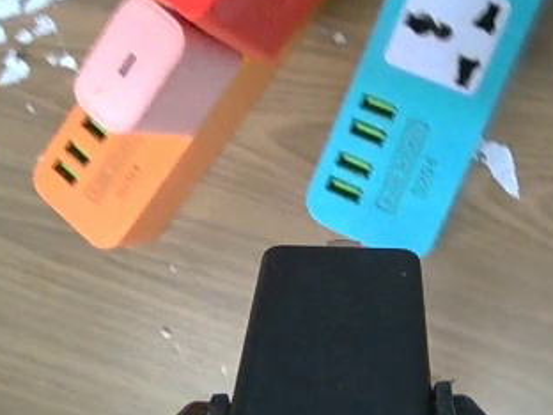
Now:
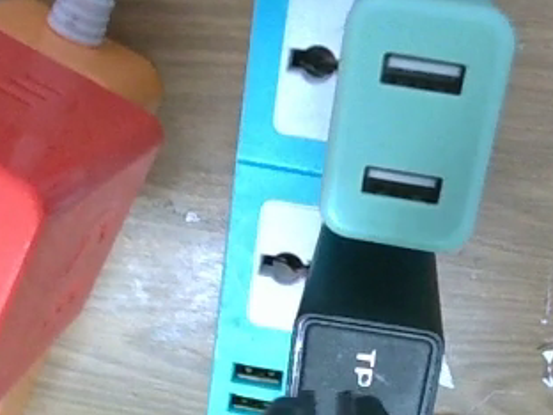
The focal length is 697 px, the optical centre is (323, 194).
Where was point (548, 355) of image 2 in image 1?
out of view
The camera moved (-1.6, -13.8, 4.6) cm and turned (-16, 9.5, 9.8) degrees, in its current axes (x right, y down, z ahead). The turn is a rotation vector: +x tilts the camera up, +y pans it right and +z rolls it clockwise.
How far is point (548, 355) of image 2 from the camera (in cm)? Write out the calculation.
In image 1: out of view, so can't triangulate
Estimated depth ~ 20.3 cm
